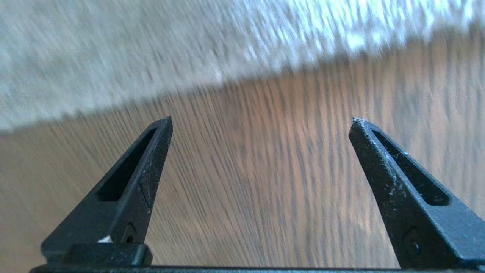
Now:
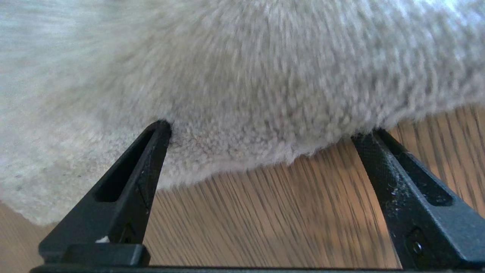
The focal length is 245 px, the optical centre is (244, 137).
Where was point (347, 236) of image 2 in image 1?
[262, 127]
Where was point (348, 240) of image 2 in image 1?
[262, 130]
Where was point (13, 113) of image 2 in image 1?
out of view
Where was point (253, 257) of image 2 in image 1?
[192, 143]
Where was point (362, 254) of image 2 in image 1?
[271, 142]
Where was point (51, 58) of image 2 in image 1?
out of view
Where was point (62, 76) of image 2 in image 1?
out of view
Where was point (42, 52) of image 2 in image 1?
out of view
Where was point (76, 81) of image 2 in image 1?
out of view
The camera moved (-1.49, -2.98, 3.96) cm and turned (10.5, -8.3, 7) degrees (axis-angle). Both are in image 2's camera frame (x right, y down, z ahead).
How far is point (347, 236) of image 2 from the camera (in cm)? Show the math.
Match in image 1: (262, 127)
Lens distortion: small
With the camera's turn undone = (262, 127) rotated by (-10.5, 8.3, -7) degrees = (300, 168)
Shift in y = 168 − 236 = -68 px
Pixels from centre = 168 − 137 = 31 px
Depth = (focal length × move down − pixels from centre × move ahead) ÷ shift = (245 × (-2.98) − 31 × 3.96) ÷ (-68) = (-730.1 − 122.76) ÷ (-68) = -852.86 ÷ (-68) = 12.5 cm
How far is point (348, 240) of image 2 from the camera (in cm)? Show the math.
Match in image 1: (262, 130)
Lens distortion: small
With the camera's turn undone = (262, 130) rotated by (-10.5, 8.3, -7) degrees = (301, 171)
Shift in y = 171 − 240 = -69 px
Pixels from centre = 171 − 137 = 34 px
Depth = (focal length × move down − pixels from centre × move ahead) ÷ shift = (245 × (-2.98) − 34 × 3.96) ÷ (-69) = (-730.1 − 134.64) ÷ (-69) = -864.74 ÷ (-69) = 12.5 cm
